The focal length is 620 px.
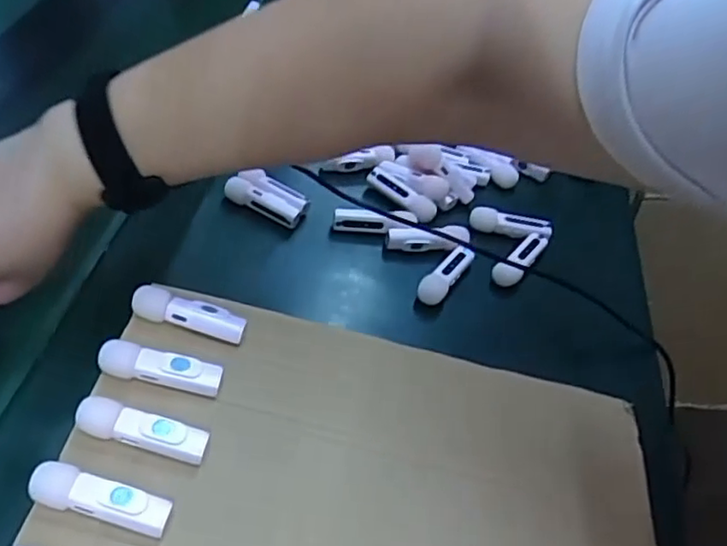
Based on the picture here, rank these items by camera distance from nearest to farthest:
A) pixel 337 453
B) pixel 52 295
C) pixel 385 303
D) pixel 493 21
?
pixel 493 21 < pixel 337 453 < pixel 52 295 < pixel 385 303

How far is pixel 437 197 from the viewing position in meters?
0.53

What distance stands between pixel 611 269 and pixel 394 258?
15.9 cm

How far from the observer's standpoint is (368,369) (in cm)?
35.9

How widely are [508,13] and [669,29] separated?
0.07 metres

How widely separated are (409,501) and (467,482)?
0.114ft

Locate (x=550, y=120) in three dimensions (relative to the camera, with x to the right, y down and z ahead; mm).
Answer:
(81, -67, 291)

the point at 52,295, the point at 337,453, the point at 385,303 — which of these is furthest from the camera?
the point at 385,303

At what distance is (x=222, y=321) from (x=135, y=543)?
0.411 ft

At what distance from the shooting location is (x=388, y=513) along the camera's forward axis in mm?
305

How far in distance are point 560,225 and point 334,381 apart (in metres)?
0.26

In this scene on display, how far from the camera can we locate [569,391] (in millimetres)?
380

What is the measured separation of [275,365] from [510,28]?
20.4 cm

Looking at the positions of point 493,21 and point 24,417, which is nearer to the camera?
point 493,21

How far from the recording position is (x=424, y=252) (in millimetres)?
495

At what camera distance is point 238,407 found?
1.056 feet

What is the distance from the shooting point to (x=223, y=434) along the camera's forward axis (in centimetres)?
30.9

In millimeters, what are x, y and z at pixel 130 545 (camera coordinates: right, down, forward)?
(-106, 124, 263)

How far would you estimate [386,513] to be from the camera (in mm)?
305

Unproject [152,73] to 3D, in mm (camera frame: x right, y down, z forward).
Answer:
(-106, -99, 303)

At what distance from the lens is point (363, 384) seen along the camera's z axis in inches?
13.87

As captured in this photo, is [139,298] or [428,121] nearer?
[428,121]

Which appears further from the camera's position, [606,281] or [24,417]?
[606,281]
